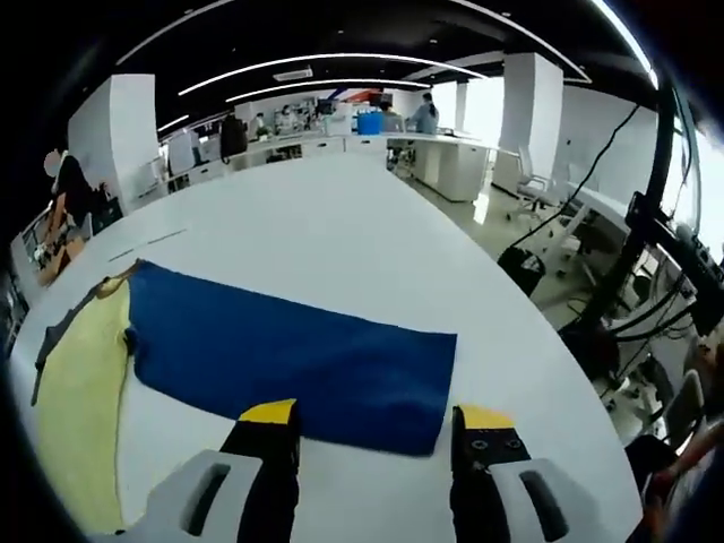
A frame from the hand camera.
1. How far away from the viewer does pixel 259,249 sit?
Pixel 259,249 sits about 0.271 meters away.
2. Looking at this photo, is pixel 491,402 farther from the camera than pixel 348,311?
No.
3. How far does pixel 395,306 lie from the point of view of this shot?
Its depth is about 0.190 meters.
4. So is pixel 179,287 further from the camera than 0.1 meters, would you say?
Yes.
5. Work out how far pixel 304,182 is from the camera's viewpoint.
It's about 0.506 meters away.
